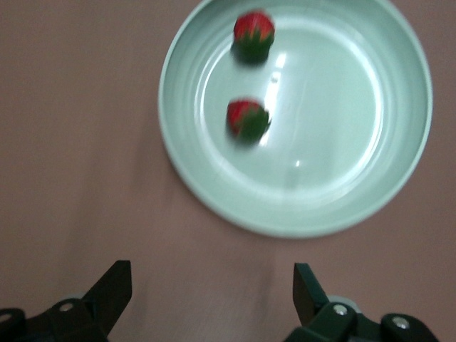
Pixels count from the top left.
<question>Find: distance between gripper tips and the strawberry seen at <247, 119>.</question>
<answer>10.7 centimetres</answer>
<question>Using the camera on my hand, how far up or down is the plate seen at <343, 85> from where I point?</question>
<answer>12.8 centimetres up</answer>
<question>What advance is still needed to bring the fingertips level with the plate?</question>
<answer>6.7 centimetres</answer>
